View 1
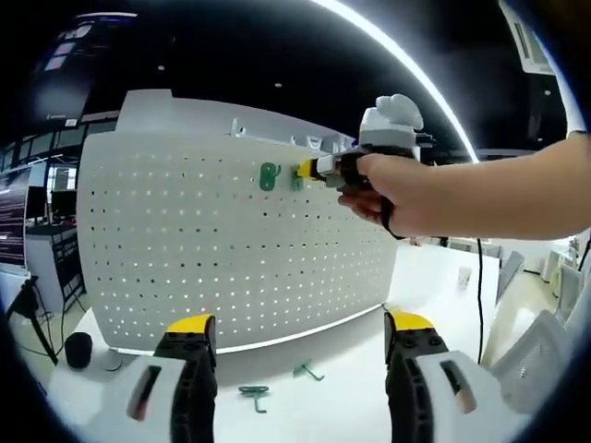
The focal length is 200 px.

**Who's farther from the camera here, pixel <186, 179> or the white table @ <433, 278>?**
the white table @ <433, 278>

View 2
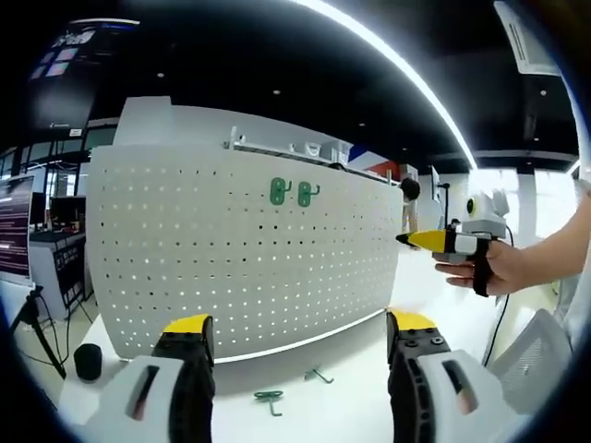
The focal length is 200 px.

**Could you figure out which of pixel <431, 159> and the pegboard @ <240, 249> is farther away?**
pixel <431, 159>

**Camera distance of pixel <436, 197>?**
178.0 centimetres

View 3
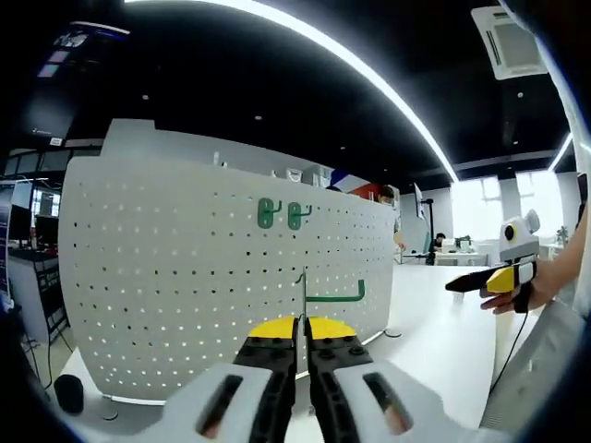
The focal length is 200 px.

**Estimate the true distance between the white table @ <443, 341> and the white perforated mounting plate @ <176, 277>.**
60.3 centimetres

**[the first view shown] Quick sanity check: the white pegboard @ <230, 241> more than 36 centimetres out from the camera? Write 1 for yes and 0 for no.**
0

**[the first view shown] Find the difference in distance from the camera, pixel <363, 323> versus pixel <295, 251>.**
8.6 centimetres

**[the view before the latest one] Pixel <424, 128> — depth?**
278.6 centimetres

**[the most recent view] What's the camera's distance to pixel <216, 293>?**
23.3 centimetres

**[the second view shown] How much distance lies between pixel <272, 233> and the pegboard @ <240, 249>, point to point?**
5.9 centimetres

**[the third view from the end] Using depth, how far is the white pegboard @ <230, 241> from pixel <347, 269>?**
26.0 centimetres

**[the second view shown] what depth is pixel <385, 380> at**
23.8 centimetres

